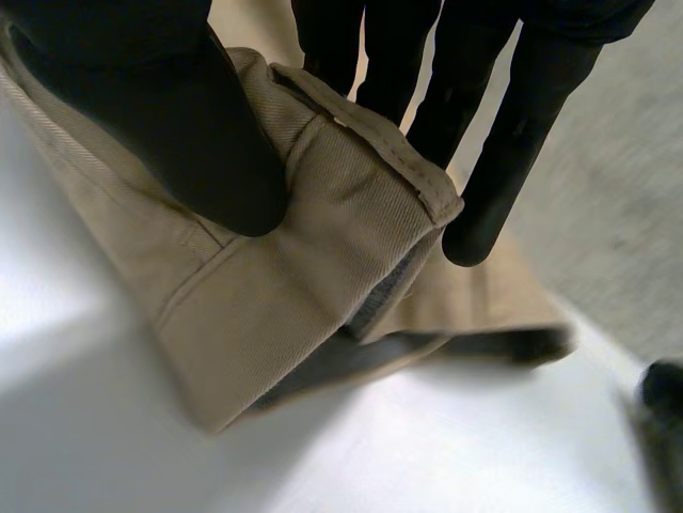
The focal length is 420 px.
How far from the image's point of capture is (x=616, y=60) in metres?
0.527

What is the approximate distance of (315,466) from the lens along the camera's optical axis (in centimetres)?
14.9

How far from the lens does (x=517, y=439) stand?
0.236 metres

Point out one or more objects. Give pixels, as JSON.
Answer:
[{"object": "waistband", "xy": [351, 170]}]

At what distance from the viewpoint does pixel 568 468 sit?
0.244 metres

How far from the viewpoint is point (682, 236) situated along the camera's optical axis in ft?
1.768

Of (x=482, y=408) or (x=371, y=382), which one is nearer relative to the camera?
(x=371, y=382)

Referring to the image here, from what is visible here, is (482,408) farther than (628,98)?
No

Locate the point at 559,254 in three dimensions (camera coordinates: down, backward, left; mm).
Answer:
(3, -602, -319)

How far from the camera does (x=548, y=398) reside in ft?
0.992

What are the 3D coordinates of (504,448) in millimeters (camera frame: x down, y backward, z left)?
(104, -223, -89)

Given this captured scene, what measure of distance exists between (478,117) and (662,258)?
12.17 inches

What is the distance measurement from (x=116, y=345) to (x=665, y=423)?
391 mm

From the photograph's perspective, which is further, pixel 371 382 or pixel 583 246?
pixel 583 246

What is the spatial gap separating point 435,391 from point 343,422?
7.4 centimetres

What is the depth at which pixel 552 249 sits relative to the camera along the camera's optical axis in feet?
1.983

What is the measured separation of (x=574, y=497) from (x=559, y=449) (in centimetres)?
3.4

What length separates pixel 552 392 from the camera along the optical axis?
1.026ft
